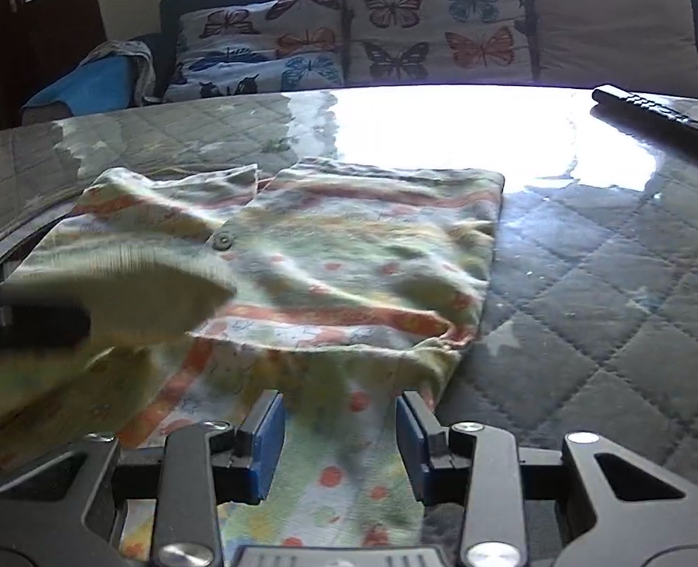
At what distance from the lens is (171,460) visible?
0.282 feet

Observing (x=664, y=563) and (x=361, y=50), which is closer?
(x=664, y=563)

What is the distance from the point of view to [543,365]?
23.0 cm

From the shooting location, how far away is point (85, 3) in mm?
2011

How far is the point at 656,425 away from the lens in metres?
0.194

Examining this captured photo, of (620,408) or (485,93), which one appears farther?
(485,93)

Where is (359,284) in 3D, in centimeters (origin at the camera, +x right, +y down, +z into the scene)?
(0.6, 0.1, 28.1)

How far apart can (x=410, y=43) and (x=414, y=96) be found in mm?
1204

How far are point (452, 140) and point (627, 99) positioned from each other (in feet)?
0.672

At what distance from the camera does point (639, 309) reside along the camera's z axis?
9.83 inches

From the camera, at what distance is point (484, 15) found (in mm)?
1510

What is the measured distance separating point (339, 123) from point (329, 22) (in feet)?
4.484

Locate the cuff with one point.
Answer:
(164, 296)

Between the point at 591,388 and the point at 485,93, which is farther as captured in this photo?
the point at 485,93

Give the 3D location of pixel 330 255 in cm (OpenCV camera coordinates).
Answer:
(-1.1, -1.6, 30.7)

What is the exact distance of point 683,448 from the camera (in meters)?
0.181

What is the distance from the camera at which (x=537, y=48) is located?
1551mm

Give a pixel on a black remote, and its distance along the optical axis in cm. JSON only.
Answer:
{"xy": [663, 118], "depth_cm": 41.8}

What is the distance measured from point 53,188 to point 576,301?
46.1 cm
